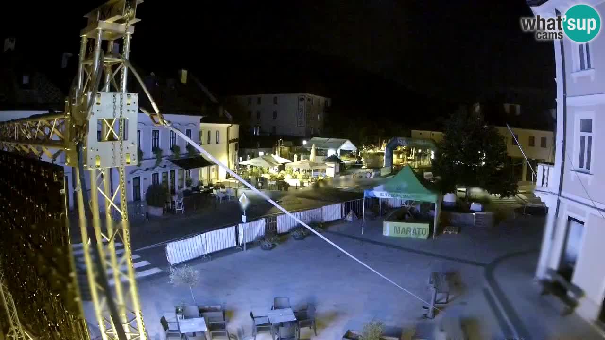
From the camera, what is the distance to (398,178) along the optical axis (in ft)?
60.7

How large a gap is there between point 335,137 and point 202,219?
39.2 meters

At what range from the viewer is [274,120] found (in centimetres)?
5625

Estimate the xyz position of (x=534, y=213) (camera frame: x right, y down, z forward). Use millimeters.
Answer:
(12371, 2308, 23797)

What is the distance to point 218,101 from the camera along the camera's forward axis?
1473 inches

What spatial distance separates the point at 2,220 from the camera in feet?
21.9

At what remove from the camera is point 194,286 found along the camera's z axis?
40.3 ft

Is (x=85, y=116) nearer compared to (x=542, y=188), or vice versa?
(x=85, y=116)

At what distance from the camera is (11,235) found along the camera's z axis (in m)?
5.76

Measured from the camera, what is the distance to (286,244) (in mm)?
17062

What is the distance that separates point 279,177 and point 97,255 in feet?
97.1

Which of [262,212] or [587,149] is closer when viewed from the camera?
[587,149]

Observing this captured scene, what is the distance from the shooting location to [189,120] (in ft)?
93.3

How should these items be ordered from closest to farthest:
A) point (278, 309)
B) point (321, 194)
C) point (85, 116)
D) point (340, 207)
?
point (85, 116) < point (278, 309) < point (340, 207) < point (321, 194)

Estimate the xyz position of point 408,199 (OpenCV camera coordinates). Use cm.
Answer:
(433, 119, 1822)

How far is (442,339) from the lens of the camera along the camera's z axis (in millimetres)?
8867

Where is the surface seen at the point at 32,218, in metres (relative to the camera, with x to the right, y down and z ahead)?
(-3.19, 0.58, 5.27)

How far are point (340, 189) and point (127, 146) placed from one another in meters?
27.6

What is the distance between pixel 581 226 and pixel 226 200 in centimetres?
1849

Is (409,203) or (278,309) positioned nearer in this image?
(278,309)

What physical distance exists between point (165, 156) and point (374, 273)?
1667cm

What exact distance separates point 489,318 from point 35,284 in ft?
31.4

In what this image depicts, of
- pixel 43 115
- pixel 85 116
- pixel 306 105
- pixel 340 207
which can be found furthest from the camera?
pixel 306 105
